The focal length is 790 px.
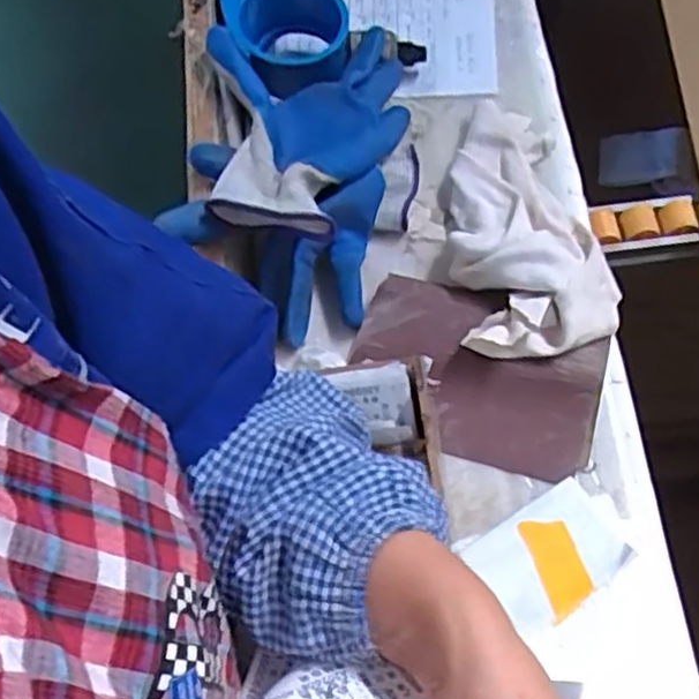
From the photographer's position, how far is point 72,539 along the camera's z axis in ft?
0.72

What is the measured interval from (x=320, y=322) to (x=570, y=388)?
169mm

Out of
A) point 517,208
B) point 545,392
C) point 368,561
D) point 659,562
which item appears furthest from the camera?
point 517,208

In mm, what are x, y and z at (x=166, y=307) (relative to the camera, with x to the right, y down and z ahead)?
(-66, -14, 314)

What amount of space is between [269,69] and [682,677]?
0.47 meters

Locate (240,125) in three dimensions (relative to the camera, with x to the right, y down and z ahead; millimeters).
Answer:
(-72, -153, 596)

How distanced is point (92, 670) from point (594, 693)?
0.868 ft

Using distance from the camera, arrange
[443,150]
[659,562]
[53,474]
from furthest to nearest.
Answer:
[443,150] → [659,562] → [53,474]

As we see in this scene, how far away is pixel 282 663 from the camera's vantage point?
0.36m

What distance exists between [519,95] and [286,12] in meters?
0.18

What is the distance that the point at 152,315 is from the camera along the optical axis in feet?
1.00

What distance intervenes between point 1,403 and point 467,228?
37.1cm

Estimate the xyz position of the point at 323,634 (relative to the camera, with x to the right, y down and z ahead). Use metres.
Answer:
(-0.011, 0.118, 0.318)

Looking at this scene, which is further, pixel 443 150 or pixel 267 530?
pixel 443 150

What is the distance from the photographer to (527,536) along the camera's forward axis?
42.6 centimetres

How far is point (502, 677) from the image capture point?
0.871 feet

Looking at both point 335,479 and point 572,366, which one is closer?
point 335,479

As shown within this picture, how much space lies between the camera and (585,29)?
2.721 ft

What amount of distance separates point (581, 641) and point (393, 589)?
0.507ft

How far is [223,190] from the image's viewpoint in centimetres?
46.7

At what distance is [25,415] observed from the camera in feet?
0.74

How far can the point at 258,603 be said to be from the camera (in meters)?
0.33

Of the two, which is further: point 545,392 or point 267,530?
point 545,392
